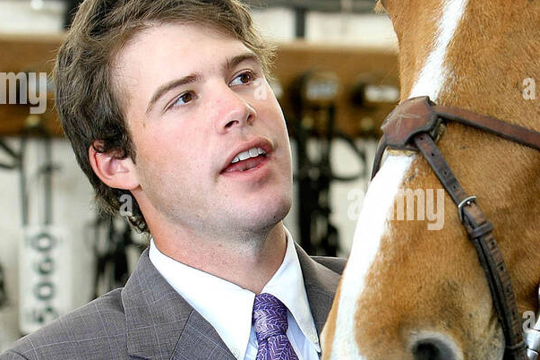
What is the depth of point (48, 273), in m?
2.85
